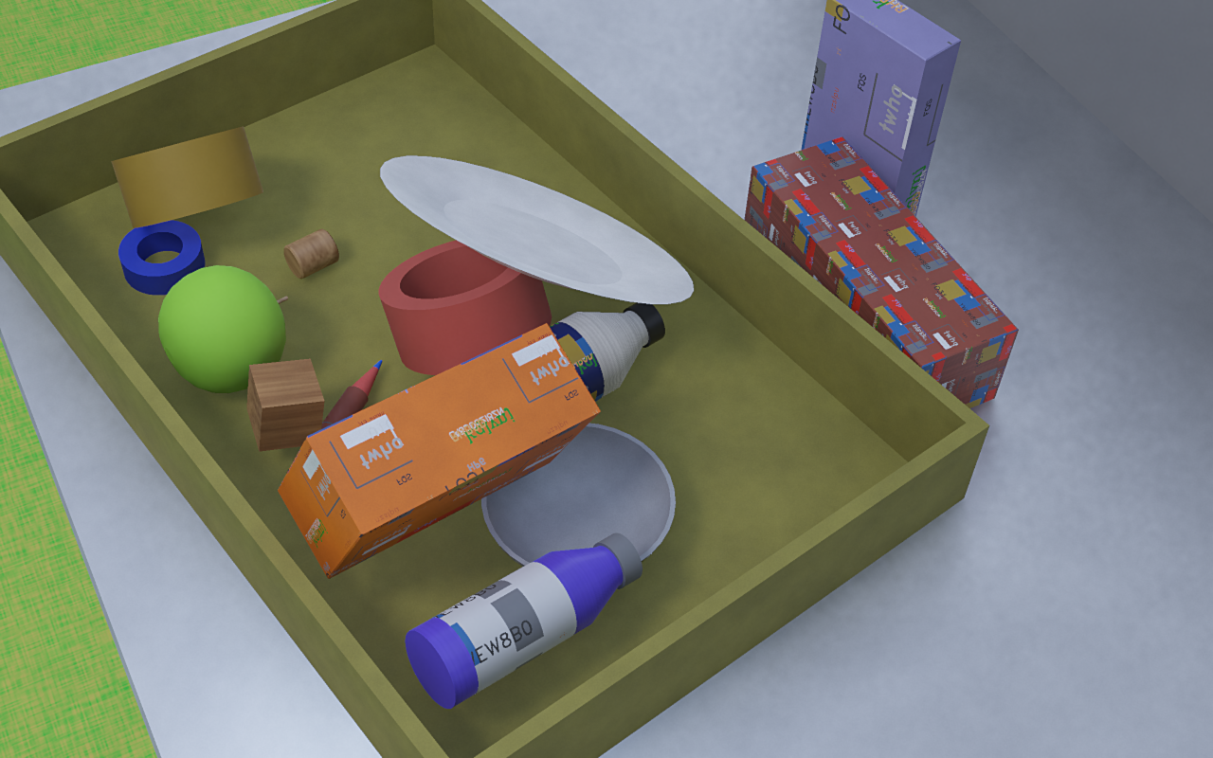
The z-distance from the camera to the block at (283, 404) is 969 millimetres.
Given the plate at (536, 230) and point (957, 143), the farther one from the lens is point (957, 143).
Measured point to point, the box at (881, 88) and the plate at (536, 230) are 262 millimetres apart.
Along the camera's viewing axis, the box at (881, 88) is 1088 millimetres out.
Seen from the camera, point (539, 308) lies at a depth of 1015 millimetres.
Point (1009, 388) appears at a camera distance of 1081 millimetres.
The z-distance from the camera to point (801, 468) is 1025 millimetres.
